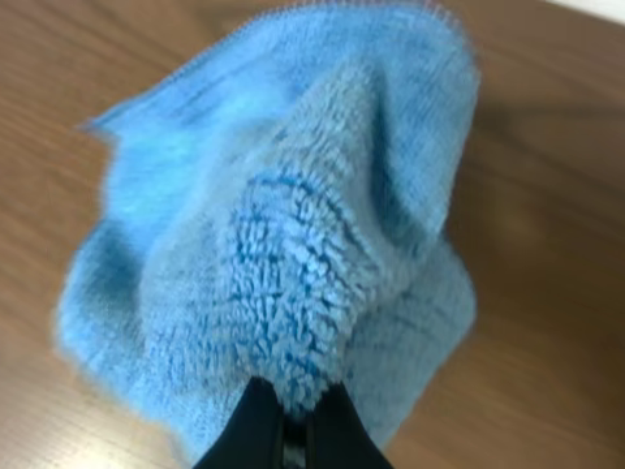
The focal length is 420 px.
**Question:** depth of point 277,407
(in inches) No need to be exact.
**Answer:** 3

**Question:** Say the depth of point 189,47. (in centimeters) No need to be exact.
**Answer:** 27

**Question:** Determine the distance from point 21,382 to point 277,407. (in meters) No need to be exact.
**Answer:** 0.21

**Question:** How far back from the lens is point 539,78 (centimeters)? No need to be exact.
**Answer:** 27

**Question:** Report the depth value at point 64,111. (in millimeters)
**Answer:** 260

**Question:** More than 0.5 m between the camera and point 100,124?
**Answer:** nope

